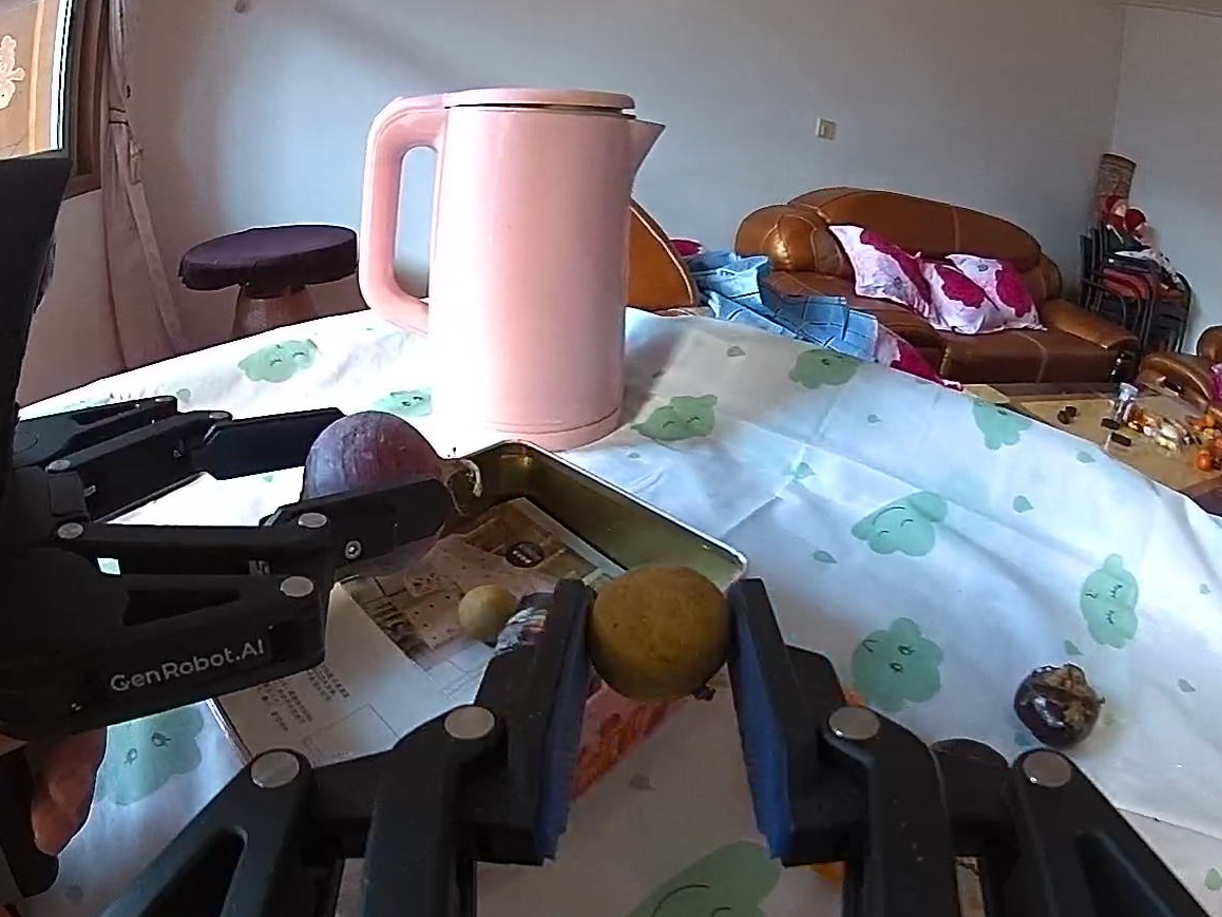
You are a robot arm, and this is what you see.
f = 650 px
Held up at the same distance, which would hide a smaller area of the wall behind it, the pink kettle or the small yellow-brown fruit @ 660,621?
the small yellow-brown fruit
By the rule that equal-sized things look smaller with distance, which of two equal-sized objects at these positions would seem smallest, the pink kettle or the dark wrinkled brown fruit @ 1058,707?
the pink kettle
Compared with the small yellow-brown fruit @ 660,621, which side edge of the frame is the dark wrinkled brown fruit @ 1058,707 farther from, left or right?
left
Would the test x < width / 2 evaluate to true for the dark wrinkled brown fruit @ 1058,707?
no
If a slot were cut just big enough for the dark wrinkled brown fruit @ 1058,707 to pass through lying flat, could the pink kettle also pass through it?
no
